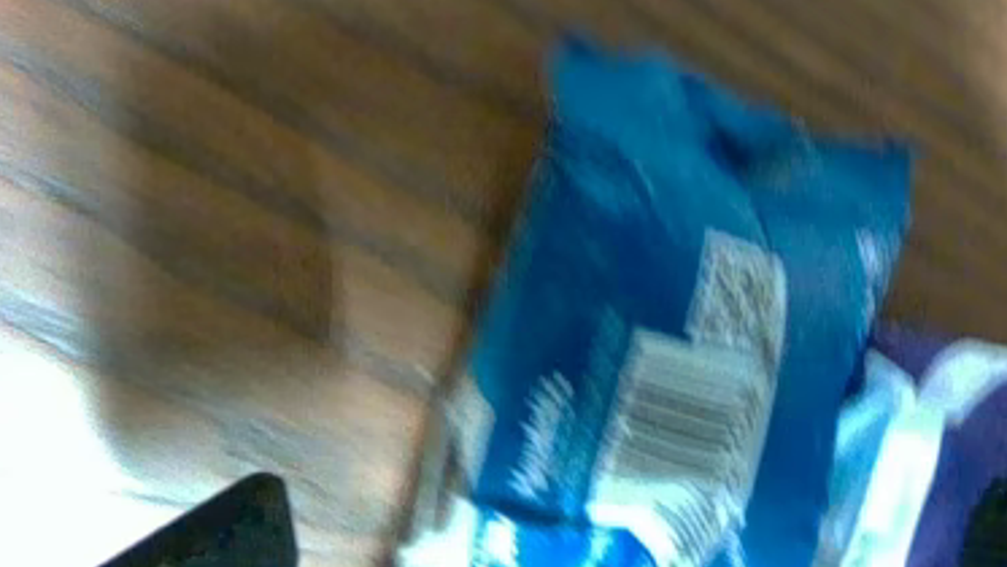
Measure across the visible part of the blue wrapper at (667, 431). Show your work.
Real size ≈ 4.6 cm
Endpoints: (470, 364), (828, 486)
Size in pixels = sqrt((828 - 470)^2 + (486 - 364)^2) = 378 px
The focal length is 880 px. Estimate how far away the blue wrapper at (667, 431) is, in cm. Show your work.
Distance from the camera = focal length * real size / size in pixels = 880 * 4.6 / 378 = 10.7 cm
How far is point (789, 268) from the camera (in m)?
0.102
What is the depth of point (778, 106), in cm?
13.5
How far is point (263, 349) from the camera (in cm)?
11.4
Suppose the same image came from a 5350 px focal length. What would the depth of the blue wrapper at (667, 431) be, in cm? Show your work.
Distance from the camera = focal length * real size / size in pixels = 5350 * 4.6 / 378 = 65.1 cm
